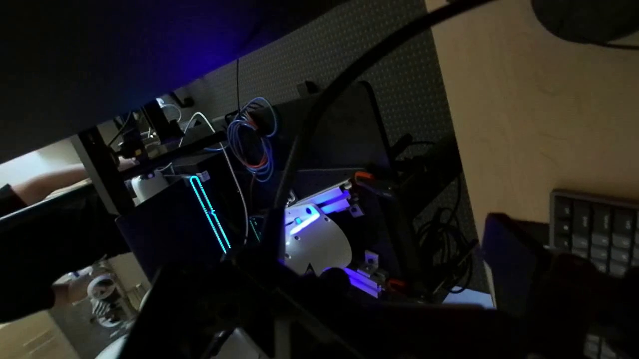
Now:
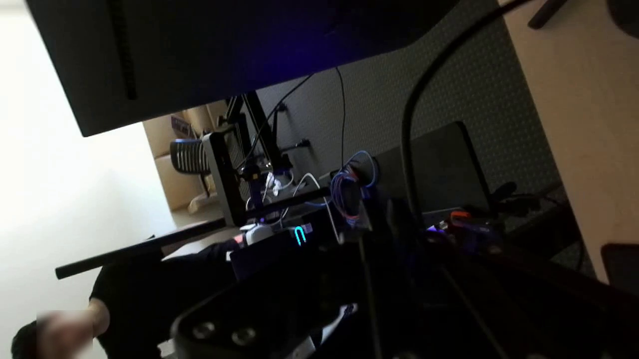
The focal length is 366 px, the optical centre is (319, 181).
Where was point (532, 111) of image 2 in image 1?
[424, 43]
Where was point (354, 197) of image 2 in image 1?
[255, 144]
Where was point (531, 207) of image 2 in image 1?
[426, 165]
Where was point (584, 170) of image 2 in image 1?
[480, 150]
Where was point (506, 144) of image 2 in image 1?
[399, 74]
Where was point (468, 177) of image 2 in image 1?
[372, 138]
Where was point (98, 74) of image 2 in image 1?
out of view
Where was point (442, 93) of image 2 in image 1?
[338, 13]
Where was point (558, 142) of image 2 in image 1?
[460, 121]
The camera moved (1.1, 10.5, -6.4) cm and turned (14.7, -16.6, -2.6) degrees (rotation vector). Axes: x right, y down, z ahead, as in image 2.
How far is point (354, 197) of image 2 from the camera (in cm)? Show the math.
Match in image 1: (255, 144)
Lens distortion: small
Corrected for the turn = (255, 144) rotated by (-14.7, 16.6, 2.6) degrees = (362, 239)
Parallax in y = 239 - 197 = 42 px
Pixels from centre = 239 - 181 = 58 px
Depth = (focal length · move down - pixels from centre · move ahead) / parallax = (366 · 10.5 - 58 · (-6.4)) / 42 = (3843 - (-371.2)) / 42 = 4214.2 / 42 = 100.3 cm
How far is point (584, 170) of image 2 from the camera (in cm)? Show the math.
Match in image 1: (480, 150)
Lens distortion: small
Corrected for the turn = (480, 150) rotated by (-14.7, 16.6, 2.6) degrees = (634, 260)
Parallax in y = 260 - 170 = 90 px
Pixels from centre = 260 - 181 = 79 px
Depth = (focal length · move down - pixels from centre · move ahead) / parallax = (366 · 10.5 - 79 · (-6.4)) / 90 = (3843 - (-505.6)) / 90 = 4348.6 / 90 = 48.3 cm
